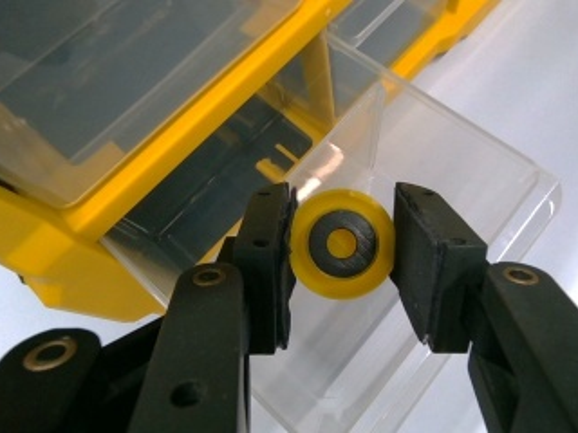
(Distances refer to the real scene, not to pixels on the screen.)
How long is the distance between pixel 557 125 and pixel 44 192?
0.275 meters

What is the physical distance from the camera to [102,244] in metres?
0.138

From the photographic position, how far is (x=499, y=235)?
0.121 m

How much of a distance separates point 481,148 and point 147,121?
0.386 feet

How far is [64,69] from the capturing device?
101mm

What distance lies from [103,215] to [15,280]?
18.1 cm

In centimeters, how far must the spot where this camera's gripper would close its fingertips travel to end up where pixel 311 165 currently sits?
4.8

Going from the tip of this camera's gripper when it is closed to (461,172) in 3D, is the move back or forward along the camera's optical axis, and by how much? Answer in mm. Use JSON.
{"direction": "forward", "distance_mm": 52}

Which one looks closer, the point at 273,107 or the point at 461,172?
the point at 461,172

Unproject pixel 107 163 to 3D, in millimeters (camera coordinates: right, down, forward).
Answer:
(-57, -17, 127)

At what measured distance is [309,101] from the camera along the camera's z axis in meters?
0.217

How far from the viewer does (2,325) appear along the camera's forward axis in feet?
0.834

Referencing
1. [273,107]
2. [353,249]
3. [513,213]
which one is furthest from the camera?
[273,107]

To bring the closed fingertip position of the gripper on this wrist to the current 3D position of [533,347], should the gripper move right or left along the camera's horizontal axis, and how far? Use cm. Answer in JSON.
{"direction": "right", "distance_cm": 1.7}

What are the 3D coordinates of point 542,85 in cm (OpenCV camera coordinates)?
(17.0, -8.8, 25.0)

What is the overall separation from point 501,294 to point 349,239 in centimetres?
3.7

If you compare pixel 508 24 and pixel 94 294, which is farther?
pixel 508 24

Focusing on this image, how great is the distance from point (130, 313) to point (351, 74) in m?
0.140

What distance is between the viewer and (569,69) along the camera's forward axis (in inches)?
9.88

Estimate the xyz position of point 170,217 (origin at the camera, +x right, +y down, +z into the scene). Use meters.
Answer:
(-0.068, 0.001, 0.231)

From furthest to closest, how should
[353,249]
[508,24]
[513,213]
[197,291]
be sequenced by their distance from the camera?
[508,24] > [513,213] > [353,249] > [197,291]

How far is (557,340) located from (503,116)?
233 millimetres

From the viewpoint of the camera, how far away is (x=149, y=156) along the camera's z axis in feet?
0.441

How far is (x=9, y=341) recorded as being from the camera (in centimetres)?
24.9

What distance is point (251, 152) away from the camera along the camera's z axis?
245 mm

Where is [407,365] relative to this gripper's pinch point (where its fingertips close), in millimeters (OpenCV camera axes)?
(17, 42, 3)

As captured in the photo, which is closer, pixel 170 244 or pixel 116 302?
pixel 116 302
